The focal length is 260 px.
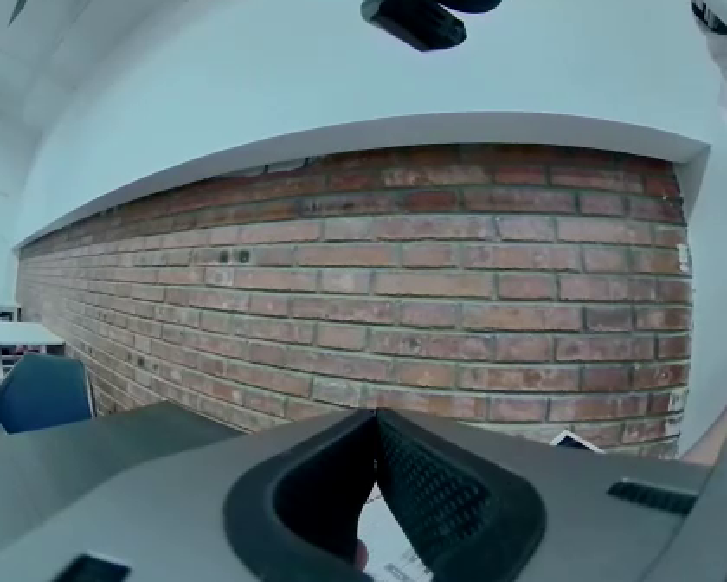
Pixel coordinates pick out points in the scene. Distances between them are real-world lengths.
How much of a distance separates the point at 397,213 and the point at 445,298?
0.201 meters

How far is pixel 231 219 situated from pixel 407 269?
1.621 ft

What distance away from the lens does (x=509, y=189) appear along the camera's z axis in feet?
1.536

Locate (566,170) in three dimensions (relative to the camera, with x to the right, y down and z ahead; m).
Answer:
(0.430, -0.254, 0.435)

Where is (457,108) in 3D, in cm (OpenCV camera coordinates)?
(16.0, -31.3, 37.5)

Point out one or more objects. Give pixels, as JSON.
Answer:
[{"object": "blue chair", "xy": [44, 394]}]

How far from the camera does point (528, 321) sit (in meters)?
0.438

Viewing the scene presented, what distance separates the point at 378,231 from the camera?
53.6 cm

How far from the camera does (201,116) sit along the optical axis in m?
0.564

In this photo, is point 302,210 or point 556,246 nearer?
point 556,246

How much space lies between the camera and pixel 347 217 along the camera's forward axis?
55.8 centimetres

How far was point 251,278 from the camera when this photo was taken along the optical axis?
61.6 cm

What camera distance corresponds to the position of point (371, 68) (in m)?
0.431

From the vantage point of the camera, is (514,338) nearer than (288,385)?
Yes

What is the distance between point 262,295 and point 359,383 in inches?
11.95

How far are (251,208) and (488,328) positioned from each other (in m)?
0.626

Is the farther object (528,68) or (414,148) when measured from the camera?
(414,148)

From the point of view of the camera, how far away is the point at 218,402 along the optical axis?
0.613m
